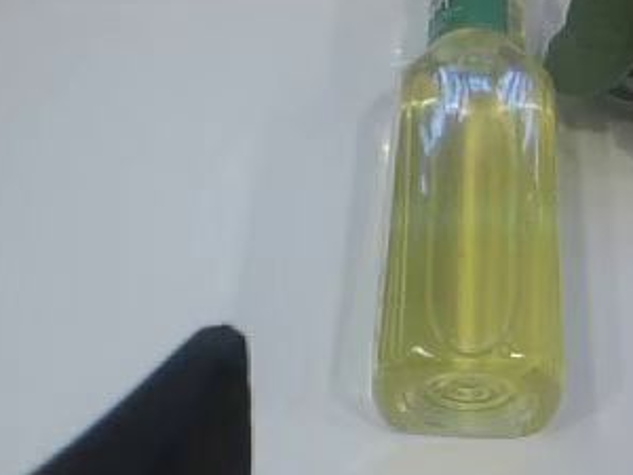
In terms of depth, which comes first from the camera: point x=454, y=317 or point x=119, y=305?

Point x=454, y=317 is nearer the lens.

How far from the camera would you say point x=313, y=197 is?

Roughly 16.6 inches from the viewpoint.

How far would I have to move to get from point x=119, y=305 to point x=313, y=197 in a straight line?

I'd say 3.3 inches.

